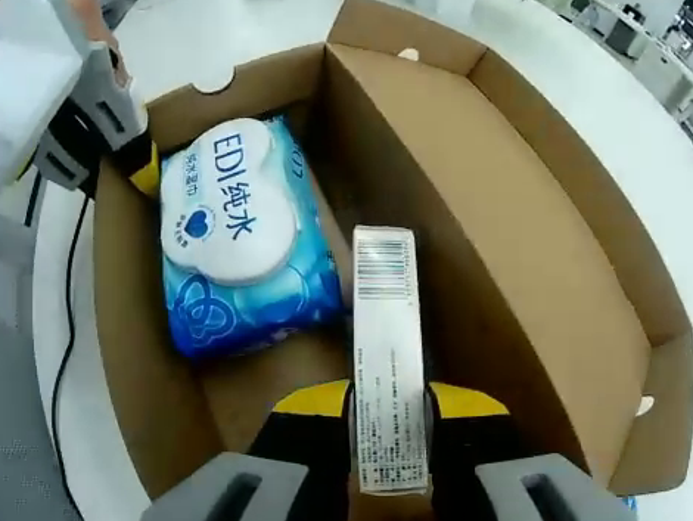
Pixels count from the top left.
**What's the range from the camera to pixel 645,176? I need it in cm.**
26.5

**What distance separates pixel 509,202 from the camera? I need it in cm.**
13.7

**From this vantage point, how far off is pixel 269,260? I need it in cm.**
13.5

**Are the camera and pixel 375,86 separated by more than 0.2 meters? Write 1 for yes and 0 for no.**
0

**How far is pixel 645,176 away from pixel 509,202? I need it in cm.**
35.7

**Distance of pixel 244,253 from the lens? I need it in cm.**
13.6

